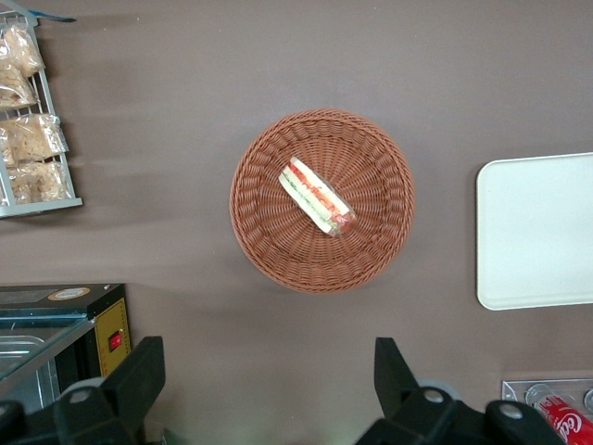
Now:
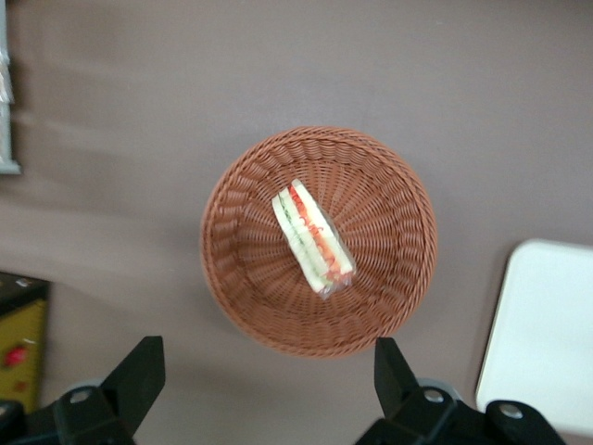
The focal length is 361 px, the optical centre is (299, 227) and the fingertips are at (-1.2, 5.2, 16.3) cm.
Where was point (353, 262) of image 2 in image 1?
[351, 208]
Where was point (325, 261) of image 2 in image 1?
[328, 209]
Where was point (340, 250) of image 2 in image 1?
[337, 199]
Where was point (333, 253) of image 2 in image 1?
[332, 202]
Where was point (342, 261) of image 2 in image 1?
[340, 206]
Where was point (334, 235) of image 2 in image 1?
[330, 190]
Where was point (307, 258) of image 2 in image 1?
[314, 211]
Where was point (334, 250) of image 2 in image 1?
[332, 200]
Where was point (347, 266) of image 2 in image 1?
[345, 209]
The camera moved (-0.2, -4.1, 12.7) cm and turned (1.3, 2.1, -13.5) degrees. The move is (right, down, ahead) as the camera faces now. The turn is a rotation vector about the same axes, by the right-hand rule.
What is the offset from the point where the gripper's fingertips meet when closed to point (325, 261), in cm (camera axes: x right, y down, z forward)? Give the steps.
Match in image 1: (328, 209)
Lens distortion: small
With the camera's turn undone = (328, 209) rotated by (-1.3, -2.1, 13.5) degrees = (317, 223)
Disparity in y = 223 - 261 = -38 px
Pixels from centre = 223 - 227 = -4 px
Depth = (focal length · move down - pixels from centre · move ahead) / disparity = (361 · (-4.1) - (-4) · 12.7) / (-38) = (-1480.1 - (-50.8)) / (-38) = -1429.3 / (-38) = 37.6 cm
Right of the camera = (x - centre x) · depth / focal length = (325 - 299) · 37.6 / 361 = 2.7 cm
Down from the camera = (y - centre y) · depth / focal length = (261 - 227) · 37.6 / 361 = 3.5 cm
Offset = (right, down, depth) - fingertips = (2.7, 3.5, 37.6) - (-1.2, 5.2, 16.3) = (3.9, -1.7, 21.3) cm
Between the fingers? no
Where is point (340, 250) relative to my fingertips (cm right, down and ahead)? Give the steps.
Match in image 1: (337, 199)
Lens distortion: small
With the camera's turn undone = (337, 199) rotated by (-1.3, -2.1, 13.5) degrees = (328, 215)
Disparity in y = 215 - 250 = -35 px
Pixels from centre = 215 - 227 = -12 px
Depth = (focal length · move down - pixels from centre · move ahead) / disparity = (361 · (-4.1) - (-12) · 12.7) / (-35) = (-1480.1 - (-152.4)) / (-35) = -1327.7 / (-35) = 37.9 cm
Right of the camera = (x - centre x) · depth / focal length = (340 - 299) · 37.9 / 361 = 4.3 cm
Down from the camera = (y - centre y) · depth / focal length = (250 - 227) · 37.9 / 361 = 2.4 cm
Offset = (right, down, depth) - fingertips = (4.3, 2.4, 37.9) - (-1.2, 5.2, 16.3) = (5.5, -2.8, 21.6) cm
Between the fingers? no
